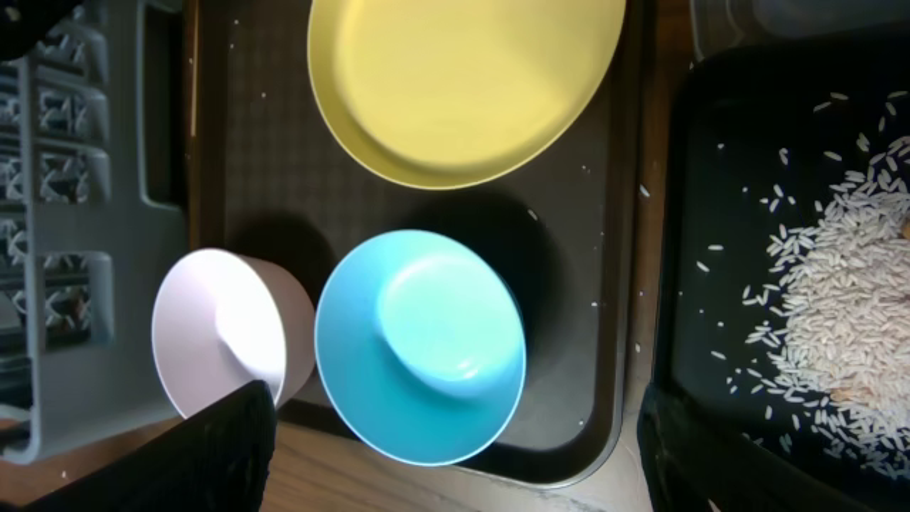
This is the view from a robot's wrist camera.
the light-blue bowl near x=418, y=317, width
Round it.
I'd say 11 centimeters.
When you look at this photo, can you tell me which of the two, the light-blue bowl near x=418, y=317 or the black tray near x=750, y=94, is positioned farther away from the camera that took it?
I think the light-blue bowl.
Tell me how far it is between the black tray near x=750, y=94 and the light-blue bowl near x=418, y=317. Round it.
About 21 centimeters apart.
